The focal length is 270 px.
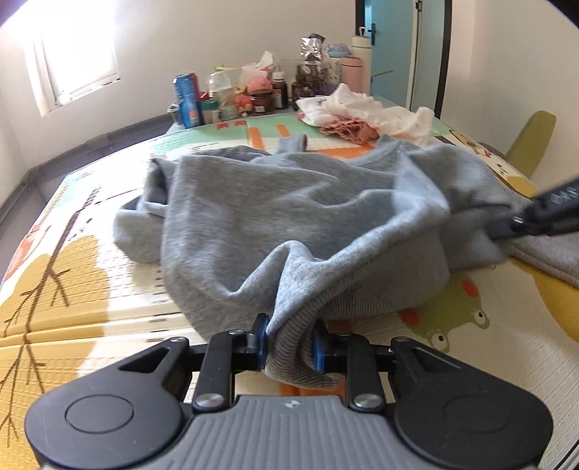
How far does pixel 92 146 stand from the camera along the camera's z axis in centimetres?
120.2

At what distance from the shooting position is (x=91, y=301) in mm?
256

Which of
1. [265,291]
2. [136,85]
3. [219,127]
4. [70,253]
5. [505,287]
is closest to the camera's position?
[265,291]

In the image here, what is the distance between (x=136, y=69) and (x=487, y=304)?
5.625ft

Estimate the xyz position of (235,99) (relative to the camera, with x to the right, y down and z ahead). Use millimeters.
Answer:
(-168, -455, 700)

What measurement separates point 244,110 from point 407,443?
2.746 ft

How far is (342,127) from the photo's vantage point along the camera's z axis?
52.3cm

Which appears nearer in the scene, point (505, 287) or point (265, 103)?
point (505, 287)

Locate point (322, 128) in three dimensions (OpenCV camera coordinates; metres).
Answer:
(0.068, -0.274, 0.552)

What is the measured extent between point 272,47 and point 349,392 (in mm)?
1559

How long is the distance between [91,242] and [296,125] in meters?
0.513

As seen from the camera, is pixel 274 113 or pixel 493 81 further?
pixel 493 81

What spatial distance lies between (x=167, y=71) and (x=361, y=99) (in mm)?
1177

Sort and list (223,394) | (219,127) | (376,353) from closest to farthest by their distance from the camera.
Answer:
(223,394)
(376,353)
(219,127)

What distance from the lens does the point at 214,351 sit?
0.279ft

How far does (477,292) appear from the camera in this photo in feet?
0.775

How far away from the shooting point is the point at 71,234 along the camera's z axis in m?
0.365

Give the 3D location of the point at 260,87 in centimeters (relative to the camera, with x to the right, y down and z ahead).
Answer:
(-9.7, -50.3, 71.2)

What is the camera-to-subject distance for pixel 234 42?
3.539ft

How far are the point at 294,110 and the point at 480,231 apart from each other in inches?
27.48

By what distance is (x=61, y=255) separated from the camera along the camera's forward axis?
326 mm

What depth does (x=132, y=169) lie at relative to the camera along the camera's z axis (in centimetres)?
52.0
